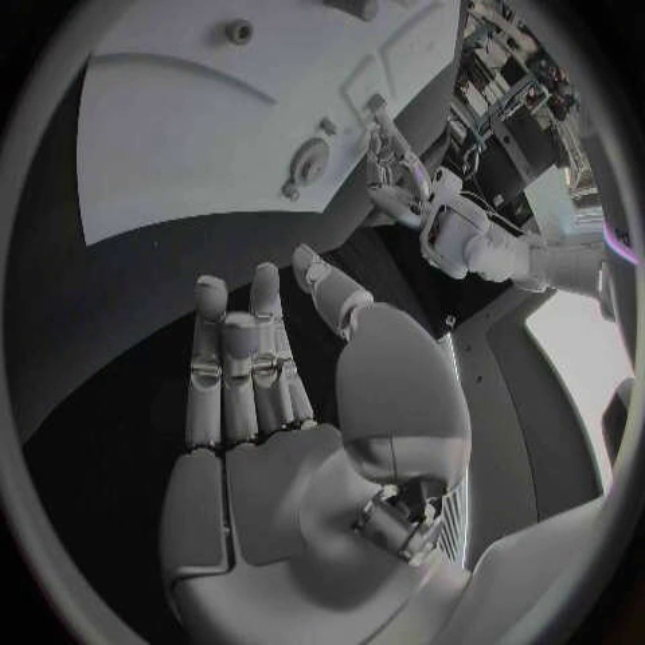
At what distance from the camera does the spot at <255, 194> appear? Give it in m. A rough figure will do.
0.20

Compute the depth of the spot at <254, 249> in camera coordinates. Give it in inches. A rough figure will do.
12

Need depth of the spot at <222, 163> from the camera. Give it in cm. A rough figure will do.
13

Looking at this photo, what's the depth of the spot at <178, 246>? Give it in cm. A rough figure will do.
17

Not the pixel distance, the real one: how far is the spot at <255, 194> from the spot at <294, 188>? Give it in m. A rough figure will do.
0.06

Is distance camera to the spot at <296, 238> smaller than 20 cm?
Nope.

